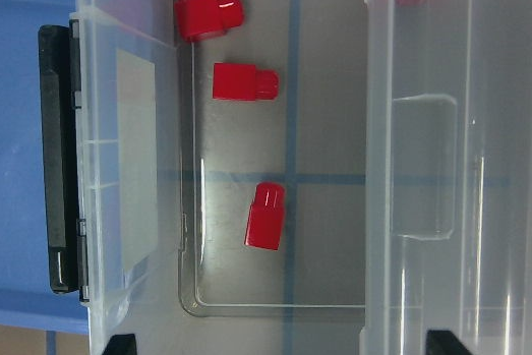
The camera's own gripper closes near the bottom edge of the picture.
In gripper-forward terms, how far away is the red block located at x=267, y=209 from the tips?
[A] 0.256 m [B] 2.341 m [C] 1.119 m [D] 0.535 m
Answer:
A
